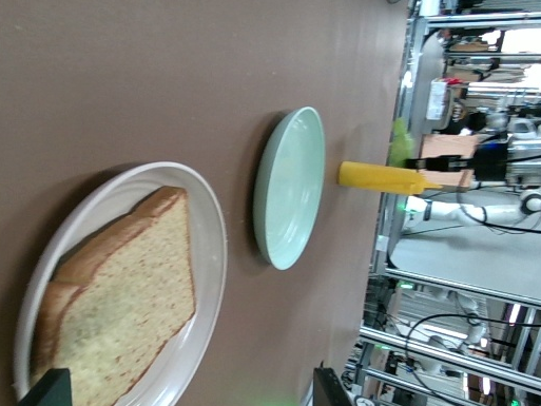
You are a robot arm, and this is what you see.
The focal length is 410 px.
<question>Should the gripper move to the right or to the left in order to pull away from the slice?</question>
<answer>right</answer>
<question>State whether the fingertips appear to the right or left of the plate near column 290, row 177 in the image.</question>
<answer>left</answer>
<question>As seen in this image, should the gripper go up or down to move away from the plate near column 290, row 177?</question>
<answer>down</answer>
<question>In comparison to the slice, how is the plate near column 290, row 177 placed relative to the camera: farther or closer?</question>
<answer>farther</answer>
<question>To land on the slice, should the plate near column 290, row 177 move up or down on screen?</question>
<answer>down</answer>
